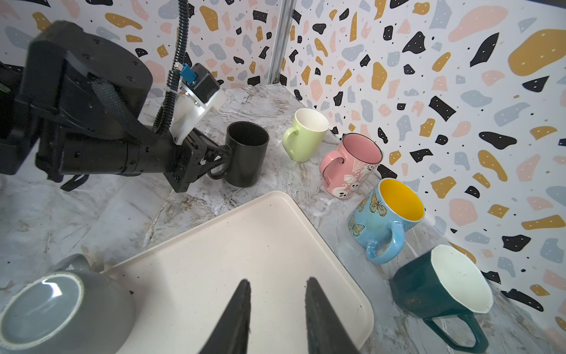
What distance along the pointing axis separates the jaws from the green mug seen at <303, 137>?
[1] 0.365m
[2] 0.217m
[1] 0.365m
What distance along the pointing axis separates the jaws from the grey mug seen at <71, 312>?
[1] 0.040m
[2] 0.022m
[1] 0.040m
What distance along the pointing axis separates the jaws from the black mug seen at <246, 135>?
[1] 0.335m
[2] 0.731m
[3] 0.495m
[1] 0.335m
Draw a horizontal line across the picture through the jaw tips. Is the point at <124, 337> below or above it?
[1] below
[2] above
[1] below
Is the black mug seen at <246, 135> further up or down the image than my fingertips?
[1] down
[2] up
[2] up
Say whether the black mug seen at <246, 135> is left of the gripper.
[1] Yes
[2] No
[1] Yes
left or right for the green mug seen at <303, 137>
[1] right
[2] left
[1] right
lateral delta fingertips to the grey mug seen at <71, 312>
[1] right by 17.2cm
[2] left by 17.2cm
[2] left by 17.2cm
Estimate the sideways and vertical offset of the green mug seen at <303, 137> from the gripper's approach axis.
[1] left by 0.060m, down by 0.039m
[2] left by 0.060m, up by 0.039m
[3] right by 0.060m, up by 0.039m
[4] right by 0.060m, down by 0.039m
[4] right by 0.060m, down by 0.039m
